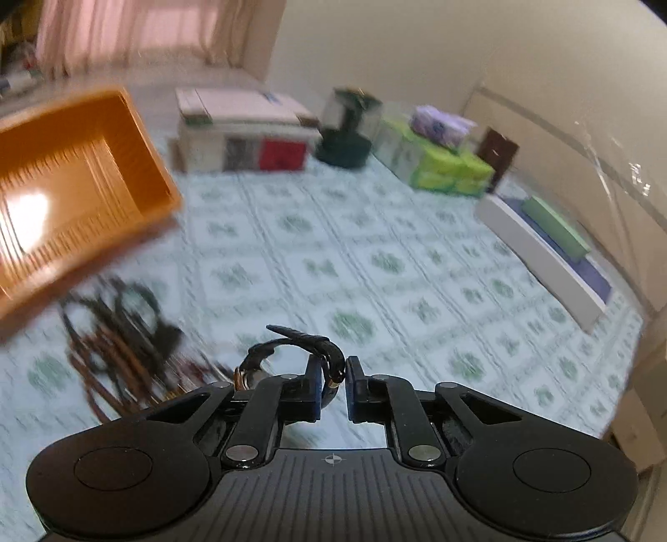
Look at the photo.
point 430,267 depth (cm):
43.5
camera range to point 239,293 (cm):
30.6
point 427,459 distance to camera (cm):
5.4
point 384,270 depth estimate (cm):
40.3
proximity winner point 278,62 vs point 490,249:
point 490,249
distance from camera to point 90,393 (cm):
18.1
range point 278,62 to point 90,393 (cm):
137.5
